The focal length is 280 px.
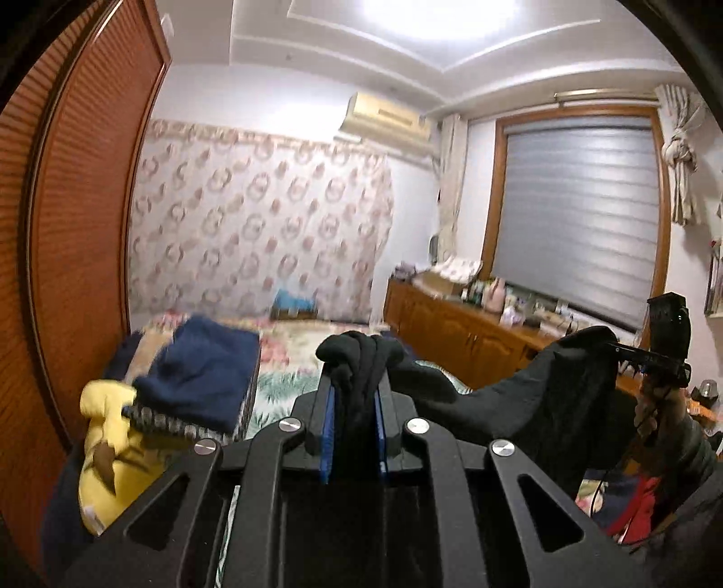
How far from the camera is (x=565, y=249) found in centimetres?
147.1

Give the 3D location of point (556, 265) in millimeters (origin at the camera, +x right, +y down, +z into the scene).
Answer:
(1385, -261, 1548)

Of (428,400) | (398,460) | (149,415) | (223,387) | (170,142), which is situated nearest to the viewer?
(398,460)

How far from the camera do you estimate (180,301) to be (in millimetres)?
1906

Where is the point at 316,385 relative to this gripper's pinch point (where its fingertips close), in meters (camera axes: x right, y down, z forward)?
(-0.082, 0.141, 0.455)

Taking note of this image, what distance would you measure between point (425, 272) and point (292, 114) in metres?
1.714

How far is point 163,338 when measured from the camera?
1.054 metres

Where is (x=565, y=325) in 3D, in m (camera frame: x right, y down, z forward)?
(1.308, 0.137, 1.371)

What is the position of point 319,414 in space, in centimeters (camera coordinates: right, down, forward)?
(-1.1, 3.5, 8.4)

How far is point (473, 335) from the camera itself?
167.2 centimetres

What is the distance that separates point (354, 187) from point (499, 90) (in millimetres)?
1501

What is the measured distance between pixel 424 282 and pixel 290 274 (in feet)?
3.598

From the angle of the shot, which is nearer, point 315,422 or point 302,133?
point 315,422

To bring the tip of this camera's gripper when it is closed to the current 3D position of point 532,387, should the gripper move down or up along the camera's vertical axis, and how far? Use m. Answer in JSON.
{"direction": "down", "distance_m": 0.030}

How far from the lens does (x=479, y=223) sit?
2109 mm

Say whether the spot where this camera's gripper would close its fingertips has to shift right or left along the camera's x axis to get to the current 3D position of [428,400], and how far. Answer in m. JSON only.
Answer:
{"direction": "right", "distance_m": 0.043}

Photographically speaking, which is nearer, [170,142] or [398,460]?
[398,460]

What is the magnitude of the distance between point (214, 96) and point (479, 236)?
2469mm

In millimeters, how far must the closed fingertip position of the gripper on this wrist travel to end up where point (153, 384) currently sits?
318

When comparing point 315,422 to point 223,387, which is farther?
point 223,387

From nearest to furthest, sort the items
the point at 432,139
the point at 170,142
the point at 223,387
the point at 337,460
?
the point at 337,460 < the point at 223,387 < the point at 170,142 < the point at 432,139

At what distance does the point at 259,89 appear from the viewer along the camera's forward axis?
1.681 meters

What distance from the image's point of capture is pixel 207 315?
6.636 feet

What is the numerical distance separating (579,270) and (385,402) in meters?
1.966

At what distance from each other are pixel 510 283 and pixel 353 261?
1318mm

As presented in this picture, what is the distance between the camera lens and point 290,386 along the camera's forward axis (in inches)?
22.05

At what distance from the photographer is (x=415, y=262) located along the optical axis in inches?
104.06
